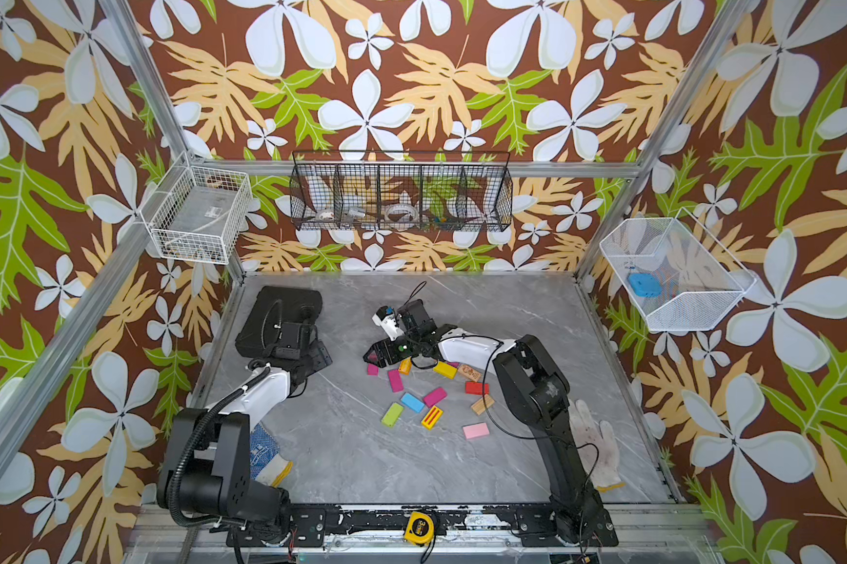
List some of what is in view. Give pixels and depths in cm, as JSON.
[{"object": "green block", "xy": [389, 418], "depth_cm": 90.2}, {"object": "blue block", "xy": [415, 404], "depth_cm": 92.2}, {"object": "magenta block", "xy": [394, 378], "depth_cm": 98.2}, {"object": "black plastic case", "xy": [272, 306], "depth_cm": 106.2}, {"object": "white work glove", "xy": [590, 435], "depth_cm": 88.1}, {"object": "yellow red striped block", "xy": [433, 417], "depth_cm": 90.1}]
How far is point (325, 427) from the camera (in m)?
0.895
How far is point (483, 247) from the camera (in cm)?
118.7
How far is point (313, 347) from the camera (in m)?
0.851
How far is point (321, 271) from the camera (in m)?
1.281
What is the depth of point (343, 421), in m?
0.902
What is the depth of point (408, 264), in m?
1.247
